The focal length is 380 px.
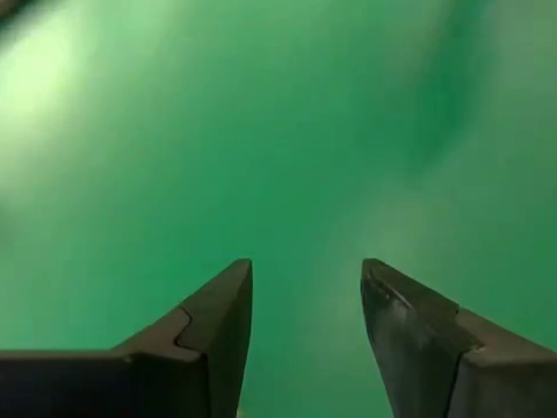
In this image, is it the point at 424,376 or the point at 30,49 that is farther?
the point at 30,49

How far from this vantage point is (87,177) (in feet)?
0.935

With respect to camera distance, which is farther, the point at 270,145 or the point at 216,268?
the point at 270,145

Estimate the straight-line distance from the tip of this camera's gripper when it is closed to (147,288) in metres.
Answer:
0.168

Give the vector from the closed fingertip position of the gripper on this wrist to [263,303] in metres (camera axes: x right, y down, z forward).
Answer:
(-0.019, 0.040, 0.128)

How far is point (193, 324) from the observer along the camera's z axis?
0.217 feet

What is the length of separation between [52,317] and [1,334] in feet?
0.106

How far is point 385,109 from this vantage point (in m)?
0.306

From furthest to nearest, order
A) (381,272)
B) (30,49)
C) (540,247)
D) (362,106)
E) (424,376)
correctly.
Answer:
(30,49), (362,106), (540,247), (381,272), (424,376)

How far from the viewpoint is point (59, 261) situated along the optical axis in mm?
254

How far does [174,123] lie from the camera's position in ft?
1.003

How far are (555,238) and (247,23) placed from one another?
0.310 meters

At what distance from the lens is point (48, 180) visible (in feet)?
0.934

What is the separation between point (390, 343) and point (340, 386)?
0.487 ft

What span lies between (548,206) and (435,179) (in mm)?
78

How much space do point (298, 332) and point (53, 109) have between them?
0.896ft

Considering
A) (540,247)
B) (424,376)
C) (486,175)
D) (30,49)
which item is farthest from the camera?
(30,49)

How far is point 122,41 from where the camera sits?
35.2 cm

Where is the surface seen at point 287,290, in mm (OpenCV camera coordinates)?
(5, 52, 241)

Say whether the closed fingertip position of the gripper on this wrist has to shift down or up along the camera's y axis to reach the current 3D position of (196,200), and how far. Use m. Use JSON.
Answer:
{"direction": "up", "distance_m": 0.026}

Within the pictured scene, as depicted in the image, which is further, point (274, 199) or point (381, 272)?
point (274, 199)

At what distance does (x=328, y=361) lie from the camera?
22.1cm

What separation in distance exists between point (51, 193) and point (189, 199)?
0.348 ft

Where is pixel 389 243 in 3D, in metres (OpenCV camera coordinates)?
(0.075, 0.023, 0.254)

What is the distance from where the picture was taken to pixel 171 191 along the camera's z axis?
0.277 m

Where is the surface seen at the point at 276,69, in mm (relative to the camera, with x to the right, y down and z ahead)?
(-2, -122, 330)

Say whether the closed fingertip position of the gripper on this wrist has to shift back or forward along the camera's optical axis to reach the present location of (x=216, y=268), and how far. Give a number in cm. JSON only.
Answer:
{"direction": "forward", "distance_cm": 14.0}
